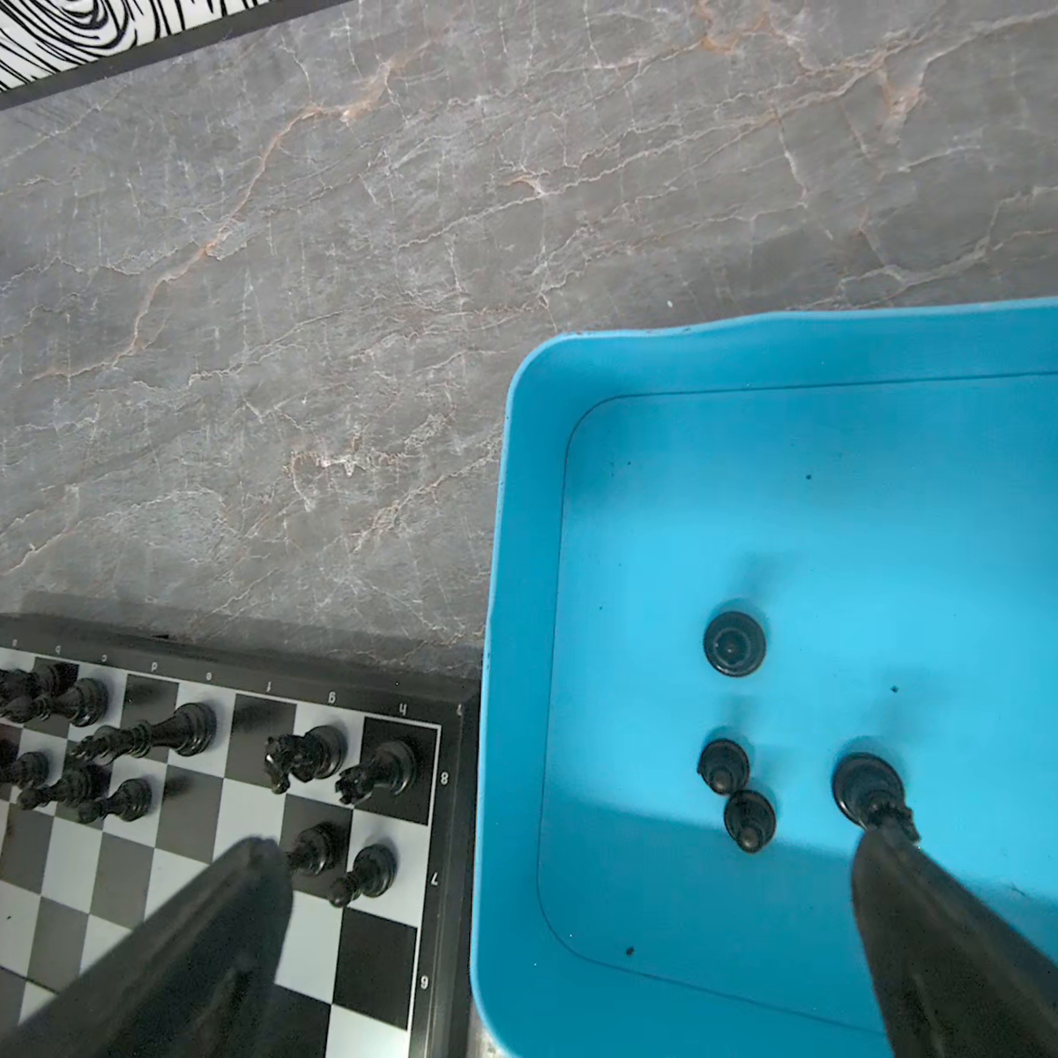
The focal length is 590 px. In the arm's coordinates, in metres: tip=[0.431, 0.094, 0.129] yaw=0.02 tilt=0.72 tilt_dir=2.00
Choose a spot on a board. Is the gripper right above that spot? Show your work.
Board: pixel (48, 883)
Where the gripper would land: (673, 746)
Offset right in the image ≈ -0.275 m
Offset up in the image ≈ -0.066 m
Image right, in the arm's axes = (cos(yaw), sin(yaw)) = (cos(0.02), sin(0.02)) = (1.000, 0.020)
Image up, in the arm's axes = (-sin(yaw), cos(yaw)) = (-0.020, 1.000)
Move = offset right × image right + offset up × image up = -0.275 × (1.000, 0.020) + (-0.066) × (-0.020, 1.000) = (-0.274, -0.072) m
New position = tip + move = (0.431, 0.094) + (-0.274, -0.072) = (0.157, 0.022) m
Distance to move = √((-0.274)² + (-0.072)²) = 0.283 m
Lined up (within 0.02 m)? 0.283 ≥ 0.02, so no
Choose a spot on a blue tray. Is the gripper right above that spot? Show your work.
Blue tray: pixel (1036, 516)
Where the gripper would land: (673, 746)
Offset right in the image ≈ 0.110 m
Offset up in the image ≈ 0.066 m
Image right, in the arm's axes = (cos(yaw), sin(yaw)) = (cos(0.02), sin(0.02)) = (1.000, 0.020)
Image up, in the arm's axes = (-sin(yaw), cos(yaw)) = (-0.020, 1.000)
Move = offset right × image right + offset up × image up = 0.110 × (1.000, 0.020) + 0.066 × (-0.020, 1.000) = (0.109, 0.068) m
New position = tip + move = (0.431, 0.094) + (0.109, 0.068) = (0.540, 0.162) m
Distance to move = √(0.109² + 0.068²) = 0.128 m
Lined up (within 0.02 m)? 0.128 ≥ 0.02, so no
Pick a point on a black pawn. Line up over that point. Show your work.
Black pawn: pixel (371, 872)
Where the gripper would land: (673, 746)
Offset right in the image ≈ -0.101 m
Offset up in the image ≈ -0.040 m
Image right, in the arm's axes = (cos(yaw), sin(yaw)) = (cos(0.02), sin(0.02)) = (1.000, 0.020)
Image up, in the arm's axes = (-sin(yaw), cos(yaw)) = (-0.020, 1.000)
Move = offset right × image right + offset up × image up = -0.101 × (1.000, 0.020) + (-0.040) × (-0.020, 1.000) = (-0.100, -0.042) m
New position = tip + move = (0.431, 0.094) + (-0.100, -0.042) = (0.331, 0.052) m
Distance to move = √((-0.100)² + (-0.042)²) = 0.108 m
Lined up already (within 0.02 m)? 0.108 ≥ 0.02, so no
